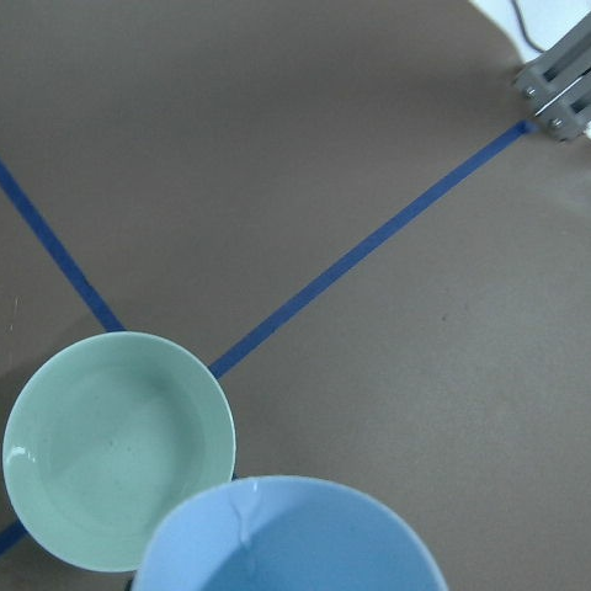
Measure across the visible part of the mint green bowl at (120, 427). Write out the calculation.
Actual size ≈ 12.0 cm
Opposite edges: (26, 526), (200, 362)
Size in pixels = √((200 - 26)² + (526 - 362)²) = 239 px
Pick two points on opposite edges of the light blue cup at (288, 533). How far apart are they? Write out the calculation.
Actual size ≈ 7.5 cm
Opposite edges: (155, 533), (414, 533)
Size in pixels = 414 - 155 = 259 px
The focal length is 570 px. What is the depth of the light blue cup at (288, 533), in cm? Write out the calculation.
Distance = focal length × actual size / size in pixels = 570 × 7.5 / 259 = 16.5 cm
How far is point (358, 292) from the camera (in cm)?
39.7
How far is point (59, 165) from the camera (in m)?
0.387
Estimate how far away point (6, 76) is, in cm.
40.0
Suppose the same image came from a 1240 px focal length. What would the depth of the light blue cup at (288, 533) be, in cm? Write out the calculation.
Distance = focal length × actual size / size in pixels = 1240 × 7.5 / 259 = 35.9 cm
